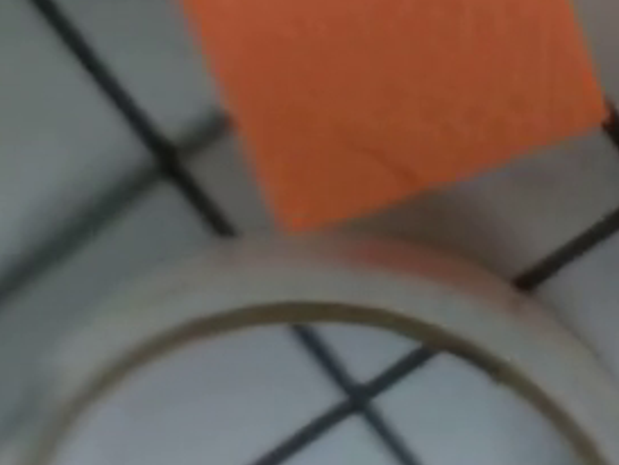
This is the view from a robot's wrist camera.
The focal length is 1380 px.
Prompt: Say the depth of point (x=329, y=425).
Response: 19.0 cm

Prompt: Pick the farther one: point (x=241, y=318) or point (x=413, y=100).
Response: point (x=241, y=318)

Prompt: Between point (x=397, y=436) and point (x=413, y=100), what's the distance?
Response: 6.1 cm

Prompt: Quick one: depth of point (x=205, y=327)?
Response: 17.4 cm

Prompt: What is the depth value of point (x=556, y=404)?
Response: 17.2 cm

